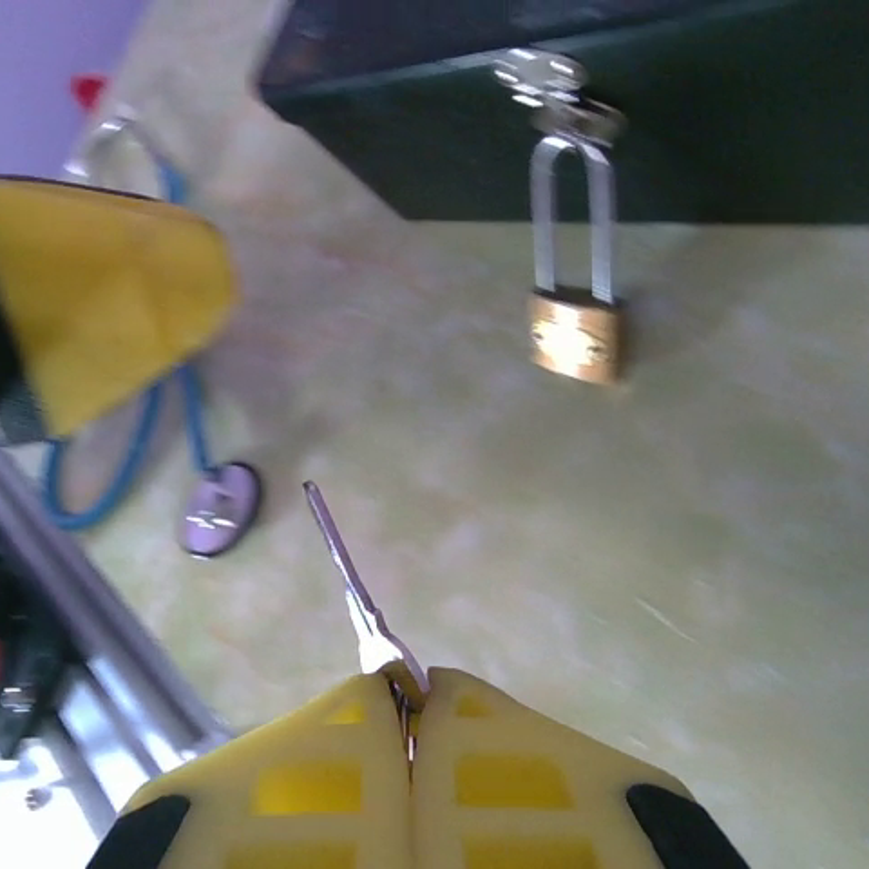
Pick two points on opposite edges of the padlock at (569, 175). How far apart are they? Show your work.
Real span ≈ 9.2 cm
Edges: (554, 57), (597, 382)
Span in the image = √((597 - 554)² + (382 - 57)²) = 328 px
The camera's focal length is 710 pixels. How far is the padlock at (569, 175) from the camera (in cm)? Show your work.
Depth = focal length × real span / span in the image = 710 × 9.2 / 328 = 19.9 cm
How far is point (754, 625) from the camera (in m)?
0.178
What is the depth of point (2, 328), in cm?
15.2
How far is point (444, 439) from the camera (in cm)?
25.8
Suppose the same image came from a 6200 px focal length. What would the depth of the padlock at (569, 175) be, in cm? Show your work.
Depth = focal length × real span / span in the image = 6200 × 9.2 / 328 = 173.9 cm
